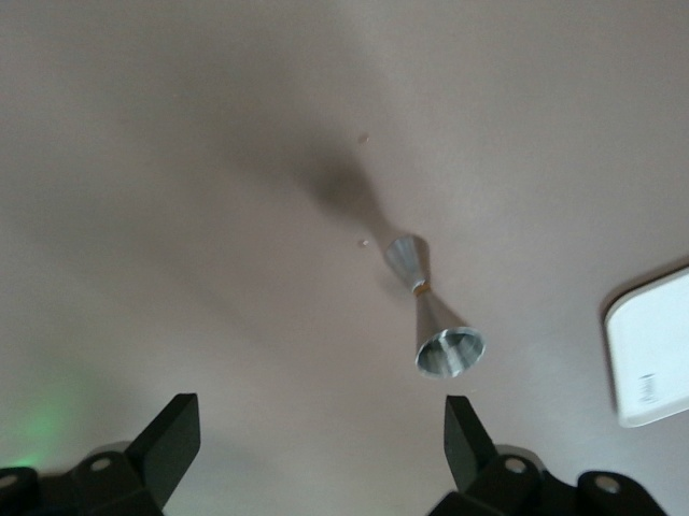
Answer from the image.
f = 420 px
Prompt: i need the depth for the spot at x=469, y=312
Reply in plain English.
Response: Roughly 426 mm.

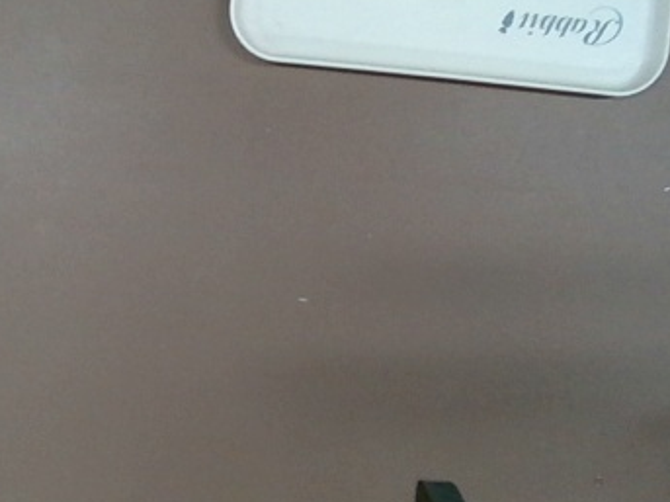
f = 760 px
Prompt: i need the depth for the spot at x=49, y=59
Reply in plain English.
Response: Roughly 501 mm.

